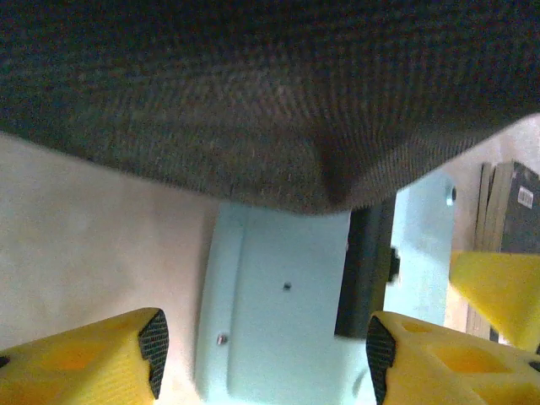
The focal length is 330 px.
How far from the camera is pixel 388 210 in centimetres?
12.2

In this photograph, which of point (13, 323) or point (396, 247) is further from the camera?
point (396, 247)

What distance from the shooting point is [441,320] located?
0.587 feet

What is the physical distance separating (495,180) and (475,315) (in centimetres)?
9.6

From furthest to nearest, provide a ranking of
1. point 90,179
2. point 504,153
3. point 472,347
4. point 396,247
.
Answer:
1. point 504,153
2. point 396,247
3. point 90,179
4. point 472,347

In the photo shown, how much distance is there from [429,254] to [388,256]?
0.055 meters

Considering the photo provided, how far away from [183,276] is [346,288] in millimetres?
56

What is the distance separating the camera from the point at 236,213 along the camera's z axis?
118 mm

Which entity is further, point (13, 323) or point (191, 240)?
point (191, 240)

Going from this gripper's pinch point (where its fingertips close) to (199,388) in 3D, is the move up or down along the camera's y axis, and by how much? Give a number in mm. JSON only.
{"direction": "down", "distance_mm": 30}

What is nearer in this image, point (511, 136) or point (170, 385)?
point (170, 385)

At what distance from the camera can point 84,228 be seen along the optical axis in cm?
9.9

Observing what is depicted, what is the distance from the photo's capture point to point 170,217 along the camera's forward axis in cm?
11.3

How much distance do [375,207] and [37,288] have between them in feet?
0.357

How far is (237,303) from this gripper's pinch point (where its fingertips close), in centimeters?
2.1

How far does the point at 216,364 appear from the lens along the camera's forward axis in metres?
0.111

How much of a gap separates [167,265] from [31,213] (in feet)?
0.138

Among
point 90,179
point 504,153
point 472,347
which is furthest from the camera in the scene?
point 504,153

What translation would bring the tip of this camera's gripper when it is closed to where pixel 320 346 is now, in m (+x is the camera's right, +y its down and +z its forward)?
(0.018, 0.013, 0.018)

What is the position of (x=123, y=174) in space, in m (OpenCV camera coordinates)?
(-0.044, -0.010, 0.105)

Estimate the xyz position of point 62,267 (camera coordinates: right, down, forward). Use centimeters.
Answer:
(-5.9, 1.8, 9.5)

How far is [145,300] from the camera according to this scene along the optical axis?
0.108m

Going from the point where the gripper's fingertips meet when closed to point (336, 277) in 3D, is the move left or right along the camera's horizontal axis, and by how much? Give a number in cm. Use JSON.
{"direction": "right", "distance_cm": 2.4}

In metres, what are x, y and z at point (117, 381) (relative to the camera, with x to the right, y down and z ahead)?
(-0.029, 0.035, 0.066)

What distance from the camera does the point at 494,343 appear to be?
7.1 cm

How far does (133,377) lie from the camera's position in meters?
0.073
